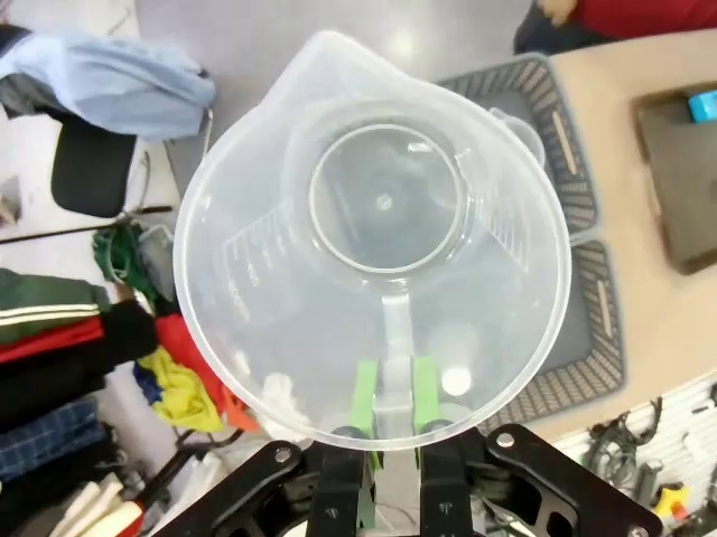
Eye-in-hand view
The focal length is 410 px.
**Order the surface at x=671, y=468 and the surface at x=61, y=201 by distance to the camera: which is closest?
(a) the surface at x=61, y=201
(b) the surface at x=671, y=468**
b

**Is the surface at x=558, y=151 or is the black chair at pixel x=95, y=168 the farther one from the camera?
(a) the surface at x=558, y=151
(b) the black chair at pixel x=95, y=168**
b

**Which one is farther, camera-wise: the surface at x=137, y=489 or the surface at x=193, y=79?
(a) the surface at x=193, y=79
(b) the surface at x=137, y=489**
b

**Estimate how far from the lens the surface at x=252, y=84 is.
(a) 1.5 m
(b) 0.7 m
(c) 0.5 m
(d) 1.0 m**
a

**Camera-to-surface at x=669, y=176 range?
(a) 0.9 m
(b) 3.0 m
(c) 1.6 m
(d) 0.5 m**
d

